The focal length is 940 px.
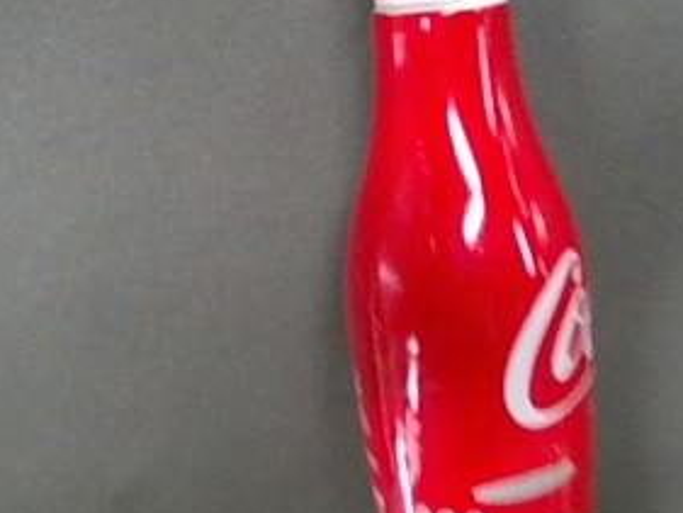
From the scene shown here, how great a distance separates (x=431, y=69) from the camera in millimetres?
172

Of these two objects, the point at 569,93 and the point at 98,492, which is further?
the point at 98,492

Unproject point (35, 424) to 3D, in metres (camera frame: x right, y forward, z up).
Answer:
(-0.073, 0.230, -0.040)

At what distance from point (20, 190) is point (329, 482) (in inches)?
3.94

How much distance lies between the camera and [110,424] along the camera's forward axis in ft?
0.751

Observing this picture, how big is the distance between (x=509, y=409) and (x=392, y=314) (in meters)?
0.029

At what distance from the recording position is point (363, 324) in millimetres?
188

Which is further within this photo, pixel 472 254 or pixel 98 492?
pixel 98 492

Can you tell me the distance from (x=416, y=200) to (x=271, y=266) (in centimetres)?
5.4

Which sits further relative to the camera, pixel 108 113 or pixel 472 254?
pixel 108 113

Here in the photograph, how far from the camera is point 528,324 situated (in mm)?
174

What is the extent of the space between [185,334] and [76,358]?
0.027 metres

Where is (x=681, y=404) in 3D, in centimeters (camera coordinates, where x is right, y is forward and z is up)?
(8.4, 22.7, -3.7)

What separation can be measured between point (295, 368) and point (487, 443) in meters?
0.060

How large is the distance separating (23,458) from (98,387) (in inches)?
1.05

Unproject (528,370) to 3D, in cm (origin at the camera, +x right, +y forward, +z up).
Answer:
(3.6, 17.7, -2.2)

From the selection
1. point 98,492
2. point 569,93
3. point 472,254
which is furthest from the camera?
point 98,492

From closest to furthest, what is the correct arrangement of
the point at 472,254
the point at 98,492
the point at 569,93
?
the point at 472,254 → the point at 569,93 → the point at 98,492

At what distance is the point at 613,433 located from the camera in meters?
0.229

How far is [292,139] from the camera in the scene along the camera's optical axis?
211mm

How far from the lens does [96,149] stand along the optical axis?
0.212 metres

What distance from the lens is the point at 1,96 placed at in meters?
0.210

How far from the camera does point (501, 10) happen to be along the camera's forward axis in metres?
0.176
